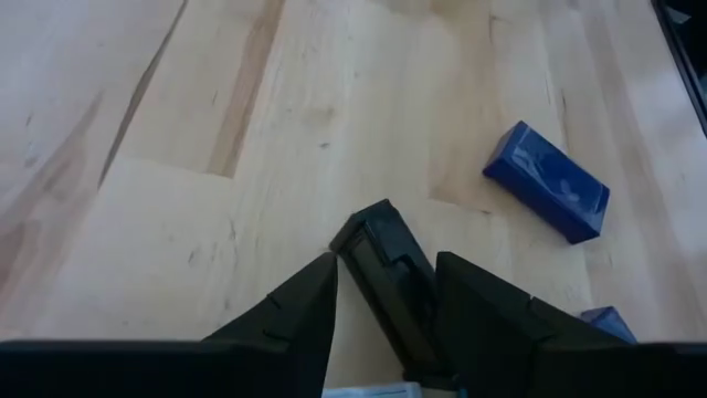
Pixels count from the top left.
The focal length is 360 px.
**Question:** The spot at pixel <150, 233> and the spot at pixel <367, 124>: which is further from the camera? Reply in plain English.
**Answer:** the spot at pixel <367, 124>

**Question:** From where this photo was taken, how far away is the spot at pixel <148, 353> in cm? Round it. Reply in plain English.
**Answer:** Estimated at 3 cm.

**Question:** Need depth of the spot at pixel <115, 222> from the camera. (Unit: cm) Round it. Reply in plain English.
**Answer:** Looks like 12 cm.

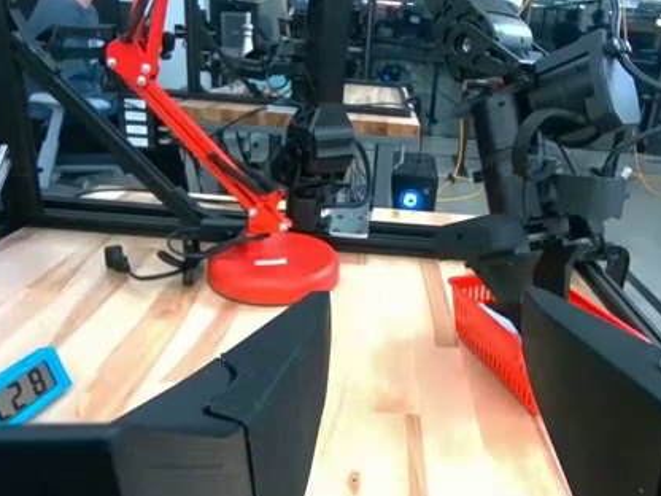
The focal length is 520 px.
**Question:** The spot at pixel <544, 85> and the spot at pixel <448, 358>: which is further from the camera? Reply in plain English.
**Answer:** the spot at pixel <448, 358>

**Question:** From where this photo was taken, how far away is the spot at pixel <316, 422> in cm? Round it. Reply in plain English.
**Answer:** Estimated at 10 cm.

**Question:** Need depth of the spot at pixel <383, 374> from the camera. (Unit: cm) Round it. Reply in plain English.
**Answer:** Looks like 45 cm.

